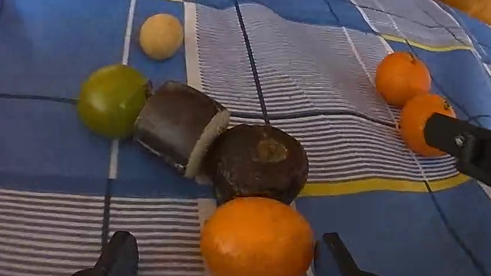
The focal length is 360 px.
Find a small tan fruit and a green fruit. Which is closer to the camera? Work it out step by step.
Small tan fruit: pixel (160, 35), depth ~ 19.2 cm
Green fruit: pixel (113, 99), depth ~ 14.2 cm
Comparison: 14.2 < 19.2
Answer: green fruit
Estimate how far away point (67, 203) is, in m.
0.131
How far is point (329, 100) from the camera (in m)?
0.208
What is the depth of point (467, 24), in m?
0.397
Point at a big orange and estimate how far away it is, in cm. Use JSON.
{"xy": [257, 243], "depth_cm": 11.1}
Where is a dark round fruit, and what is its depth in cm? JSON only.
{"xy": [260, 162], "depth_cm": 14.2}
